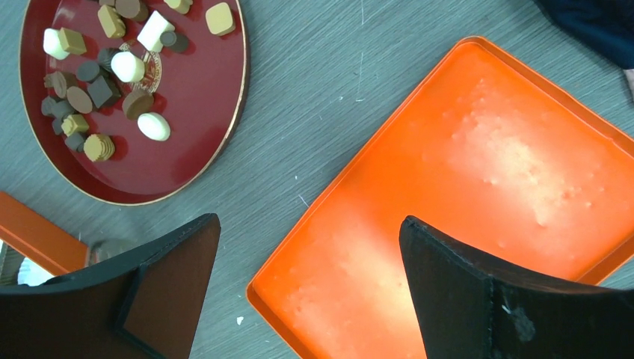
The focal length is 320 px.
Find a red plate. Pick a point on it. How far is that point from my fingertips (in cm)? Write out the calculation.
Where the fingertips would meet: pixel (306, 223), depth ≈ 14.9 cm
Red plate: pixel (197, 78), depth ≈ 34.0 cm
Ahead = object depth - fingertip depth = 34.0 - 14.9 = 19.1 cm
Right of the fingertips ≈ -12.0 cm
Down from the fingertips ≈ -12.9 cm
Distance = √(ahead² + right² + down²) = √(19.1² + (-12.0)² + (-12.9)²) = 26.0 cm
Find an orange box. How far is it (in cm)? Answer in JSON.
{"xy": [492, 158], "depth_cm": 27.1}
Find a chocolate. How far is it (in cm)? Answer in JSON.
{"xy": [175, 40], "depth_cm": 32.5}
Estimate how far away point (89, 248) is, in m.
0.406
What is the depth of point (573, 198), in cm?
25.6
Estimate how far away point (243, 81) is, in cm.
29.9
